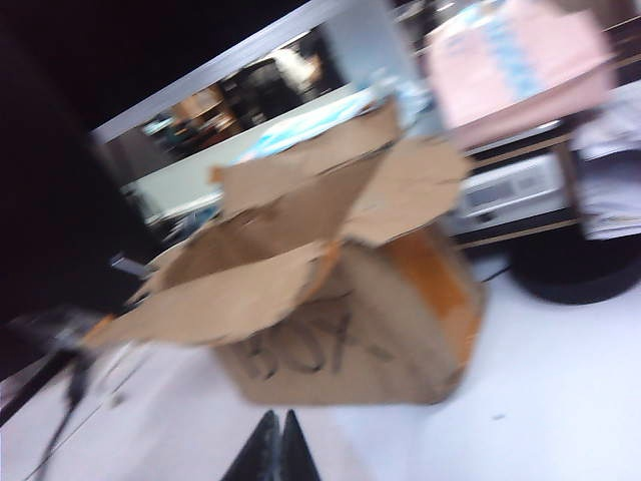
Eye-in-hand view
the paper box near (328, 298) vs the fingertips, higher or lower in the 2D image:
higher
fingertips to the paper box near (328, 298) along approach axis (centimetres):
16.1
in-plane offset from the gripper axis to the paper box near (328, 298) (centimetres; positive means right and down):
[0.7, 9.8]
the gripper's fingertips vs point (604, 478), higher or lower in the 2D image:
higher
